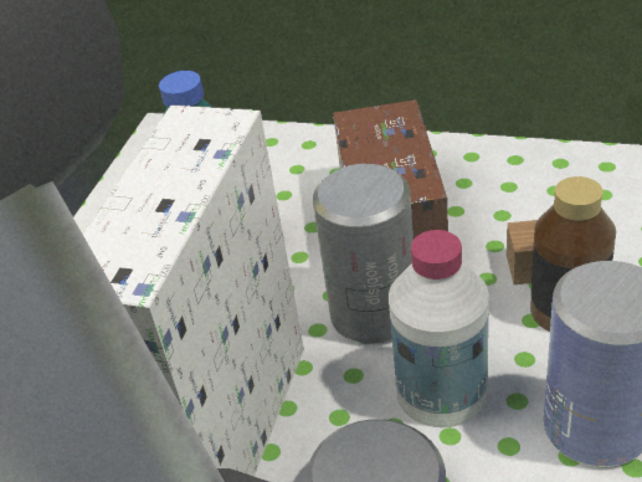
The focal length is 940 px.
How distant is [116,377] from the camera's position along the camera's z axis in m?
0.25

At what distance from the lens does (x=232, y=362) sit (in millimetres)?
558

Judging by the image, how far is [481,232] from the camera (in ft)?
2.54

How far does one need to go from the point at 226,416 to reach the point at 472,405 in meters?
0.17

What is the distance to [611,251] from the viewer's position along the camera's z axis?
0.64m

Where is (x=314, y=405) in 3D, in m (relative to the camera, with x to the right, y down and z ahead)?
(-0.004, 0.116, 0.658)

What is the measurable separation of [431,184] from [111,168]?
34.9cm

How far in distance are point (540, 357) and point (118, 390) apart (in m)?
0.47

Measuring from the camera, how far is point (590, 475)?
59.3cm

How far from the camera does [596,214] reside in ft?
2.06

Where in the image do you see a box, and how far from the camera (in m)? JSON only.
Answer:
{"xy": [207, 275], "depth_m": 0.508}

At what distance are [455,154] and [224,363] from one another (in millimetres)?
389

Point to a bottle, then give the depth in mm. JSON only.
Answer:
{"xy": [568, 240], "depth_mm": 630}

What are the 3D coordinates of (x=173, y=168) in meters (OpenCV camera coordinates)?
(-0.083, -0.041, 0.525)

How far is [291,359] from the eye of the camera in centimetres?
66.9

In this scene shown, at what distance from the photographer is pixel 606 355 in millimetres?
526
